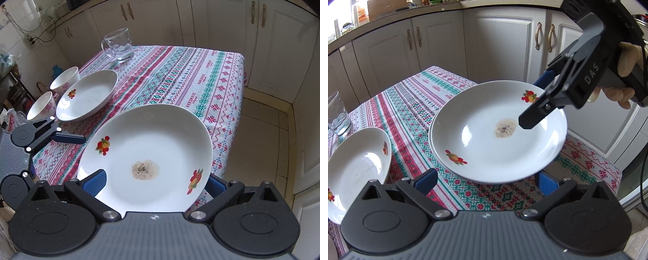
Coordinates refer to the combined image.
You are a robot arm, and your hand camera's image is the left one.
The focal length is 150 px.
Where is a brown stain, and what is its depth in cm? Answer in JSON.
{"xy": [144, 170], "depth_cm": 19.9}
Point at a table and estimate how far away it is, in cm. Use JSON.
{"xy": [180, 76], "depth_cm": 31.7}
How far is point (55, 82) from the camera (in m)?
0.392
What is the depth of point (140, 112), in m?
0.232
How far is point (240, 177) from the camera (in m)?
0.673
